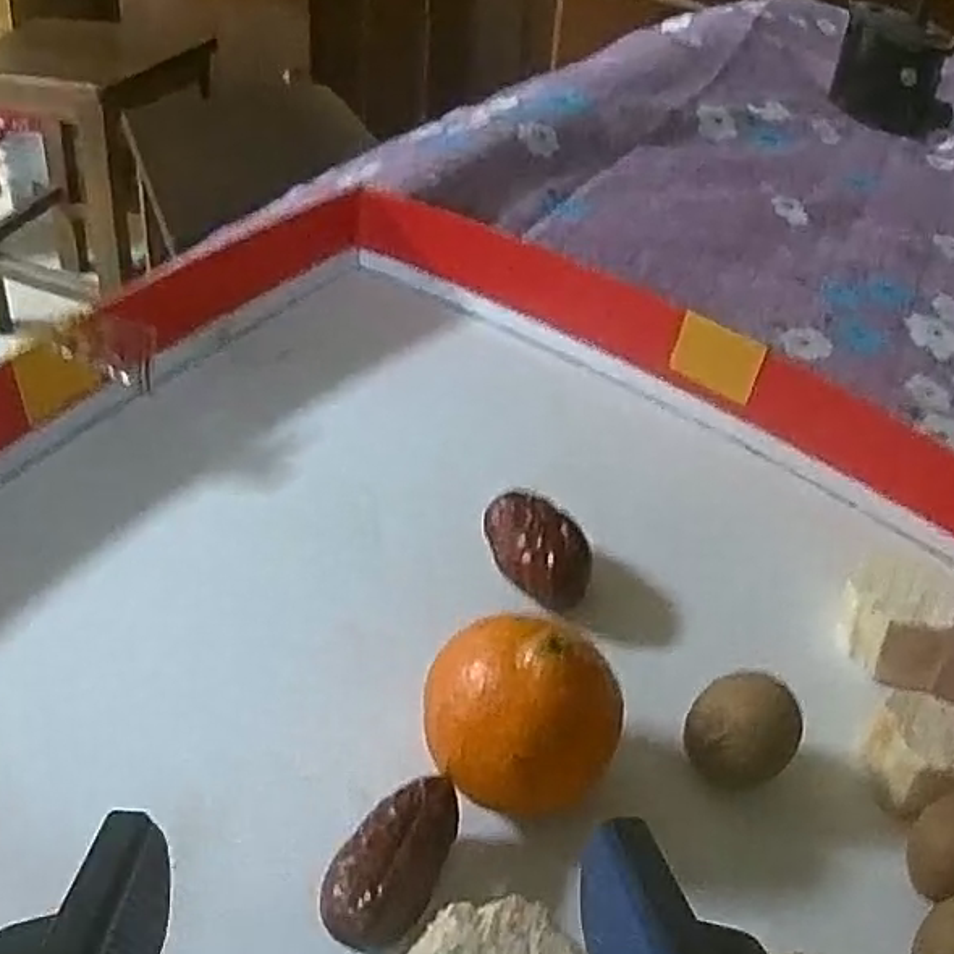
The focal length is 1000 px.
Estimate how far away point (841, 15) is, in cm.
58.4
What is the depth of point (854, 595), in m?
0.203
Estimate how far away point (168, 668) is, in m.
0.194
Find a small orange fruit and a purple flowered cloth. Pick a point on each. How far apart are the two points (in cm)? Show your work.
Small orange fruit: pixel (523, 712), depth ~ 15.6 cm
Purple flowered cloth: pixel (692, 165), depth ~ 38.4 cm
Offset across the image ~ 23.5 cm
Depth offset = 38.4 - 15.6 = 22.8 cm
Distance = sqrt(offset across the image**2 + depth offset**2) = sqrt(23.5**2 + 22.8**2) = 32.7 cm
